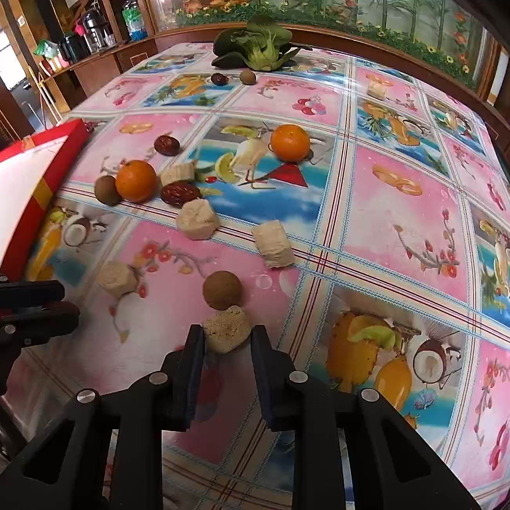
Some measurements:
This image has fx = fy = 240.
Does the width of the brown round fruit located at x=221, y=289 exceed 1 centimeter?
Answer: yes
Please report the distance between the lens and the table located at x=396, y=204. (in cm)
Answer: 15.7
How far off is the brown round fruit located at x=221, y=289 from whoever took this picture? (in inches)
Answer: 5.0
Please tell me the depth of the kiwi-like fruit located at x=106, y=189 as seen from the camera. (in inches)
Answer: 6.8
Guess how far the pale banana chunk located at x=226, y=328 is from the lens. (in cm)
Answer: 12.5
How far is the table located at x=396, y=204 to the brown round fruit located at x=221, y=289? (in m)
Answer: 0.159
